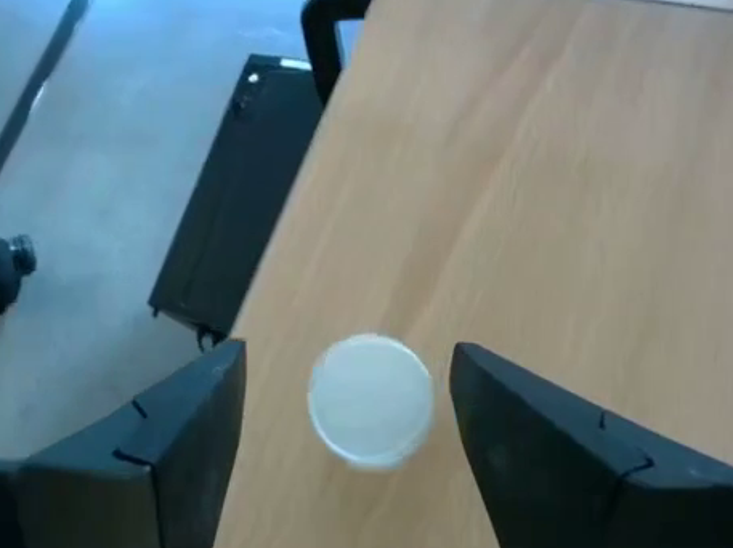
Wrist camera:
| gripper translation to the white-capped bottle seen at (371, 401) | 0.4 cm to the right / 0.6 cm down / 0.5 cm back. |
